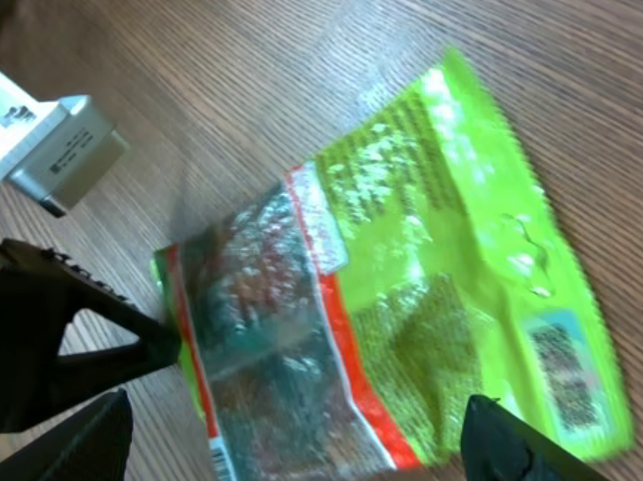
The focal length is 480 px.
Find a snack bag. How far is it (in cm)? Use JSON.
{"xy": [381, 296], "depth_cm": 18.4}
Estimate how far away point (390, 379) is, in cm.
17.8
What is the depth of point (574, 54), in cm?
17.3
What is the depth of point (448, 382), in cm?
17.1
